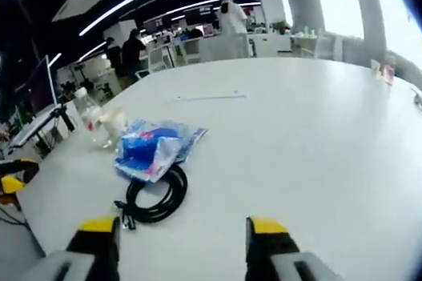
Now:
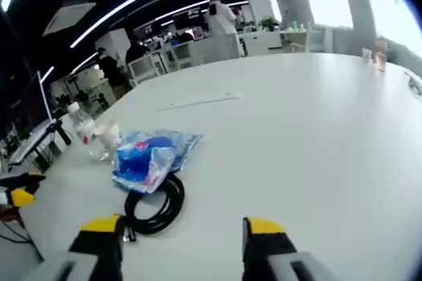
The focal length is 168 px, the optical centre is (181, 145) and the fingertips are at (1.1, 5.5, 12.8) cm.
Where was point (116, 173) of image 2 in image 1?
[119, 160]
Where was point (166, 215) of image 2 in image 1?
[167, 205]
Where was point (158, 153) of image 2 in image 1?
[165, 143]
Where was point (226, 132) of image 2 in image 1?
[231, 128]
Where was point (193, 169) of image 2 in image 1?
[196, 161]
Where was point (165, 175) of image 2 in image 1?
[169, 165]
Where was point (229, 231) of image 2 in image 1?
[230, 224]
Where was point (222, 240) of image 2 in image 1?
[223, 233]
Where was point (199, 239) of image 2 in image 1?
[200, 231]
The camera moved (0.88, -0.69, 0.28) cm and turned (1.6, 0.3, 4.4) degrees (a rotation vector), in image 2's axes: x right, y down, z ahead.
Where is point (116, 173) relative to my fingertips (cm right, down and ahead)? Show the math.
Same point in image 1: (119, 160)
Lens distortion: small
With the camera's turn undone = (119, 160) rotated by (-1.6, -0.3, -4.4) degrees = (119, 170)
Disparity in x = 119 - 116 = 3 px, too small to triangulate
Depth by eye ≈ 33.3 cm
Right of the camera ≈ -13.7 cm
Down from the camera ≈ 5.9 cm
Offset = (right, down, depth) - fingertips = (-13.7, 5.9, 33.3) - (1.1, 5.5, 12.8) = (-14.8, 0.4, 20.5) cm
Between the fingers? no
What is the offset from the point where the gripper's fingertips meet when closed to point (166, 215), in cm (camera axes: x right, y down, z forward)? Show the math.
Same point in image 1: (167, 205)
Lens distortion: small
With the camera's turn undone = (167, 205) rotated by (-1.6, -0.3, -4.4) degrees = (171, 211)
Disparity in x = 171 - 166 = 5 px, too small to triangulate
Depth by eye ≈ 22.2 cm
Right of the camera ≈ -2.1 cm
Down from the camera ≈ 10.0 cm
Offset = (right, down, depth) - fingertips = (-2.1, 10.0, 22.2) - (1.1, 5.5, 12.8) = (-3.2, 4.5, 9.4) cm
Between the fingers? no
